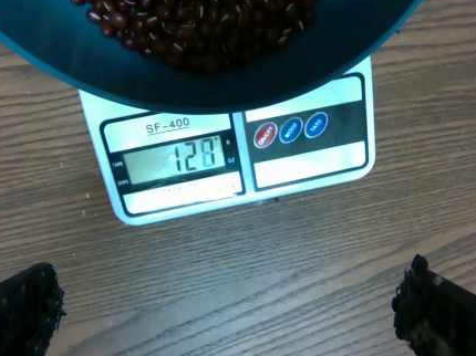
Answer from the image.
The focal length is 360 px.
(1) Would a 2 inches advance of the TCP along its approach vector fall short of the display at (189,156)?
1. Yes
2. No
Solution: 1
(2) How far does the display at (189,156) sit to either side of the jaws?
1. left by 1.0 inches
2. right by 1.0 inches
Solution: 1
